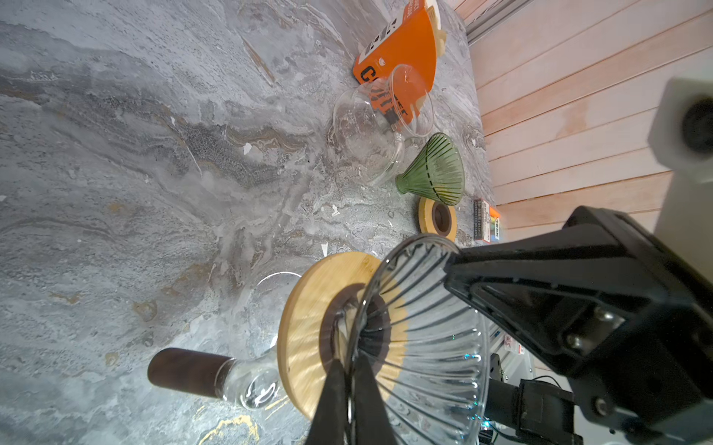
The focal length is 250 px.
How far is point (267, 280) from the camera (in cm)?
25.1
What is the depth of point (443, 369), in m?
0.15
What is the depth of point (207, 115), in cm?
23.3
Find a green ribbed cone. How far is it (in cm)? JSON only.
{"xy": [439, 152], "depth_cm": 37.2}
